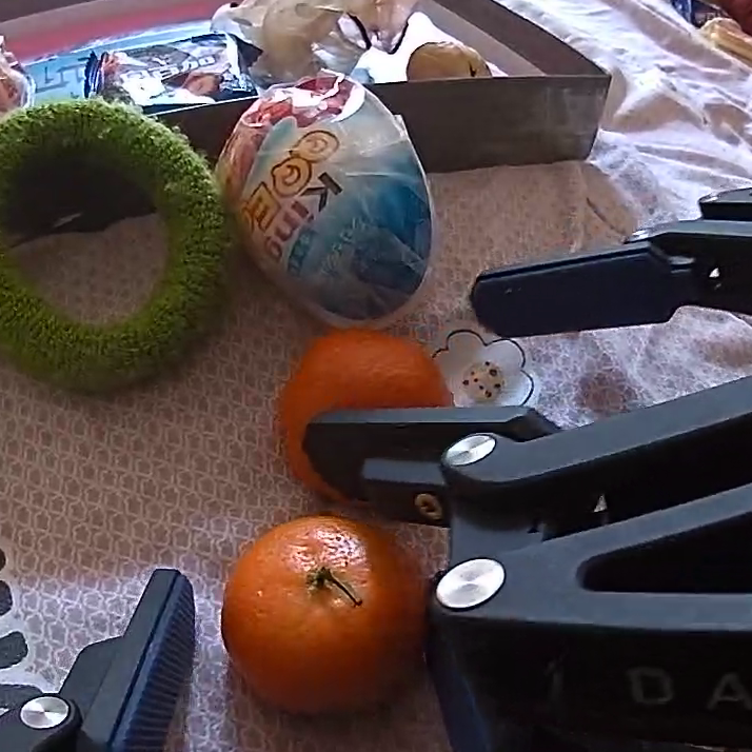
For the toy egg near (x=321, y=174), the width is 4.6 cm.
The depth of the toy egg near (x=321, y=174) is 13.7 cm.
